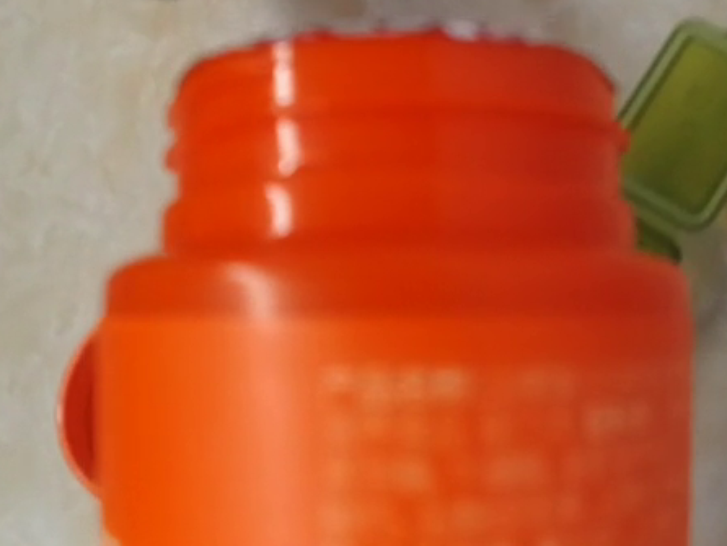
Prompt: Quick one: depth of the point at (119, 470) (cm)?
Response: 5.9 centimeters.

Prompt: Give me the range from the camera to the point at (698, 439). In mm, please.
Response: 163 millimeters.

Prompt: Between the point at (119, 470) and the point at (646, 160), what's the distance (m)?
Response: 0.135 meters.

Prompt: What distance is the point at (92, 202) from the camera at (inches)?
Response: 9.3 inches.

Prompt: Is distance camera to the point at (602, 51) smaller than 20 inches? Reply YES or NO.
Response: YES.

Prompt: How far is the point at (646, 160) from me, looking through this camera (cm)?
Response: 16.5 centimeters.

